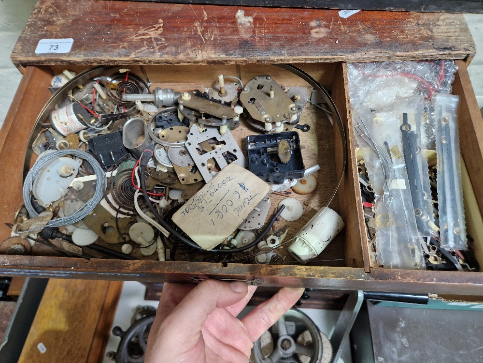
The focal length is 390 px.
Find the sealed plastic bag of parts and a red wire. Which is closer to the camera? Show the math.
Sealed plastic bag of parts: at (390, 191), depth ≈ 38.1 cm
Red wire: at (405, 75), depth ≈ 42.4 cm
Comparison: 38.1 < 42.4
Answer: sealed plastic bag of parts
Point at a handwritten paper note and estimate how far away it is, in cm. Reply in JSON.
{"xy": [220, 206], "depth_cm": 38.6}
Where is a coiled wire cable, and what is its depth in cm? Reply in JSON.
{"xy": [84, 207], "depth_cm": 39.7}
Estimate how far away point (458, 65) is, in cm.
40.3
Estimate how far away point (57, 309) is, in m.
0.47
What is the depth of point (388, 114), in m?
0.42
